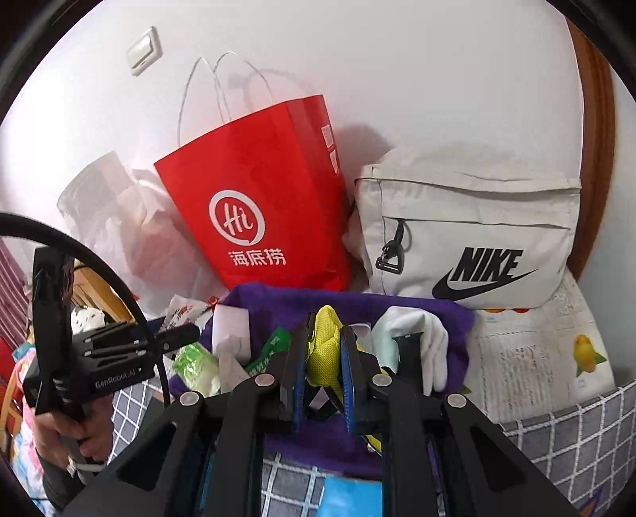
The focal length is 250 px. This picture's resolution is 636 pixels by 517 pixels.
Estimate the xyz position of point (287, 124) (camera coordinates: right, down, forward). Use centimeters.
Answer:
(-3.5, -14.4, 20.8)

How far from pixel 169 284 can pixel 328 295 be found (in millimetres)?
273

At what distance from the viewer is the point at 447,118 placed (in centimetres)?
28.2

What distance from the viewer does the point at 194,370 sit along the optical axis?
0.254 meters

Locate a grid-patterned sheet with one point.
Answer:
(576, 438)

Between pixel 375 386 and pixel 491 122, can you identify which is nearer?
pixel 375 386

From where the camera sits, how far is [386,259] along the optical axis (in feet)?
0.943

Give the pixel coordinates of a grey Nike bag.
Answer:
(473, 239)

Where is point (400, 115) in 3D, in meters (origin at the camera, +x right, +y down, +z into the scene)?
(0.115, -0.230, 0.297)

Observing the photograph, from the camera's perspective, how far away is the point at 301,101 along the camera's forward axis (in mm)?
219

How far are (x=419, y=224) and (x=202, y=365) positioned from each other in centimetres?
30.4

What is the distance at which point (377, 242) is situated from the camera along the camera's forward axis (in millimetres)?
296

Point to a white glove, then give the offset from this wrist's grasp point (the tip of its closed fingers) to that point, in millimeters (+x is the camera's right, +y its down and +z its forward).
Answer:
(425, 338), offset (99, 30, 89)

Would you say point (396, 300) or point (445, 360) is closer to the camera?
point (445, 360)

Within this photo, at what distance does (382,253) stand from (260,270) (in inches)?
7.02

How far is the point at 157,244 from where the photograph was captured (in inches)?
13.40

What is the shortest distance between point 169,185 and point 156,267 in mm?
137

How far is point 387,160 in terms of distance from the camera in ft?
0.841

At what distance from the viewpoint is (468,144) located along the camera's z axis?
0.827 feet

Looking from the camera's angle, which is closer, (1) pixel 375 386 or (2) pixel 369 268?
(1) pixel 375 386

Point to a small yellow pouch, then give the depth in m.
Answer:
(322, 358), 0.103 m
